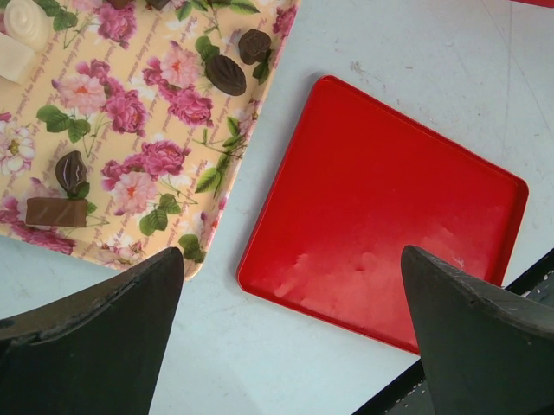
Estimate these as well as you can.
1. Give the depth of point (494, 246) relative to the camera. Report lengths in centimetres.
Approx. 36.5 centimeters
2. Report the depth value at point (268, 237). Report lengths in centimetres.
Approx. 31.6 centimeters
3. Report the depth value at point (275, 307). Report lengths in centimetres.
Approx. 31.7 centimeters
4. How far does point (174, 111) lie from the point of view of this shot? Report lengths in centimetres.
Approx. 30.3 centimeters
